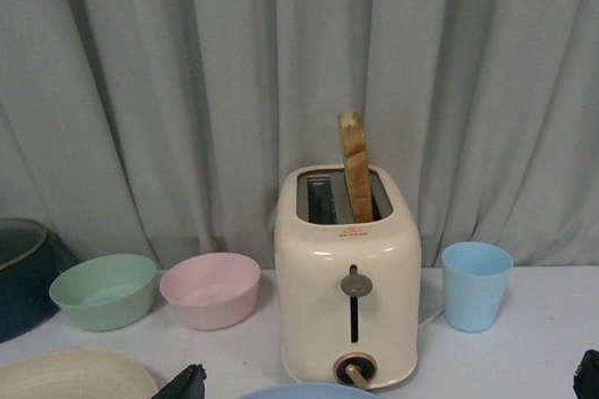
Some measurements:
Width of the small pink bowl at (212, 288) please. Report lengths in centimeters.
~11.3 cm
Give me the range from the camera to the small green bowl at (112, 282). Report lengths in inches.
~23.4 in
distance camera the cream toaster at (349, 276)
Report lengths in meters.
~0.353 m
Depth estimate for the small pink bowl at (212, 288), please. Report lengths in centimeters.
~59.2 cm
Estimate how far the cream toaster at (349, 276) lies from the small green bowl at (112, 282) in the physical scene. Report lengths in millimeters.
~386 mm
